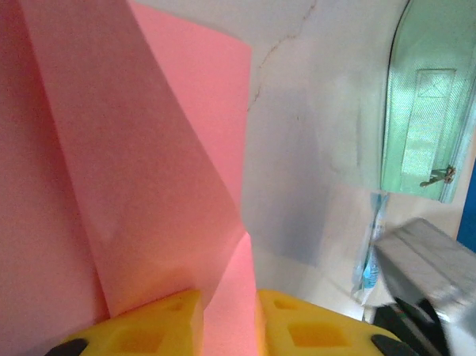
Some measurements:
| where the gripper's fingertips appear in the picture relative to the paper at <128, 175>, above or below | below |
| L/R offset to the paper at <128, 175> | 0.9 in left |
